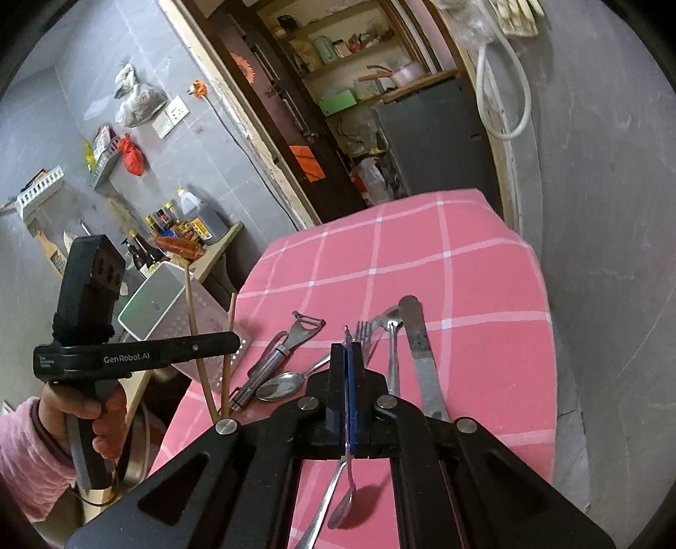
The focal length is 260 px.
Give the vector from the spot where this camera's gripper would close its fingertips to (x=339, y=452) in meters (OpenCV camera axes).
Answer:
(-0.001, 0.013, -0.064)

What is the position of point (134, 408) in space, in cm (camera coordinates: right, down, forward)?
(-46.0, 27.7, 40.2)

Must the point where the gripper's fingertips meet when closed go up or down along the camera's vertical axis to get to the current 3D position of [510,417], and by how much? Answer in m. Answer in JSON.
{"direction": "down", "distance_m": 0.058}

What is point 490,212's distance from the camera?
305 millimetres

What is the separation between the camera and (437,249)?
0.993 ft

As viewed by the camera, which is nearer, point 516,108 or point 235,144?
point 516,108

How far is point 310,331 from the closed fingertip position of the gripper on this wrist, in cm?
19.9

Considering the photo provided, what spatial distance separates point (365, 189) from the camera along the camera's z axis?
1635 mm

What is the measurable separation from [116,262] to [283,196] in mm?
719

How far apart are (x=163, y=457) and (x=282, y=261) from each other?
15.75 inches

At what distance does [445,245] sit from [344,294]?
5.68 inches

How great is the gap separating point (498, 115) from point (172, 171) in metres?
1.12

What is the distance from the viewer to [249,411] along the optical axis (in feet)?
0.85

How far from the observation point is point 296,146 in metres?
1.43

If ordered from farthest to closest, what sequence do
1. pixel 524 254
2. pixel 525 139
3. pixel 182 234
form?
pixel 182 234 > pixel 525 139 > pixel 524 254

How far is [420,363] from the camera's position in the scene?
0.673 ft

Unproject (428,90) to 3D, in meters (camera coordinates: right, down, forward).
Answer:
(0.365, -0.795, 0.797)

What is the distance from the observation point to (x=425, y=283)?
0.912ft

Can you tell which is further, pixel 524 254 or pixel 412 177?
pixel 412 177

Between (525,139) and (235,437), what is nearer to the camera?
(235,437)

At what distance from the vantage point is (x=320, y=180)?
1.55m

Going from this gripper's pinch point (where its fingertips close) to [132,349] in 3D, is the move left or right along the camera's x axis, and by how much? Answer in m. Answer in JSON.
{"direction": "left", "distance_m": 0.119}

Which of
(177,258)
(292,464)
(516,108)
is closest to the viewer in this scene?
(292,464)

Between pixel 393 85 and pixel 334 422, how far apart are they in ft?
6.48

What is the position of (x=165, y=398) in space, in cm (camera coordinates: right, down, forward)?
(-55.8, 36.5, 64.4)

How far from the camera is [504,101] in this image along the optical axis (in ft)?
1.58

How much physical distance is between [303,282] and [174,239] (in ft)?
2.21
